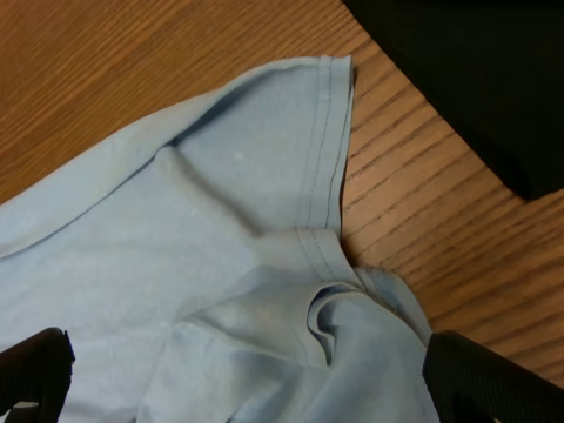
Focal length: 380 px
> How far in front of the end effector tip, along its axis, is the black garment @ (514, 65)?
In the pointing direction, the distance still to close between the jaws and the black garment @ (514, 65) is 10.3 centimetres.
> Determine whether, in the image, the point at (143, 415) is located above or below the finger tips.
In the image, the point at (143, 415) is below the finger tips.
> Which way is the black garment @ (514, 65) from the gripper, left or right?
With respect to the fingers, the black garment @ (514, 65) is located on the right.
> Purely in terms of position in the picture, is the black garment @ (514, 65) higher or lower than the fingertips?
In the picture, the black garment @ (514, 65) appears higher than the fingertips.
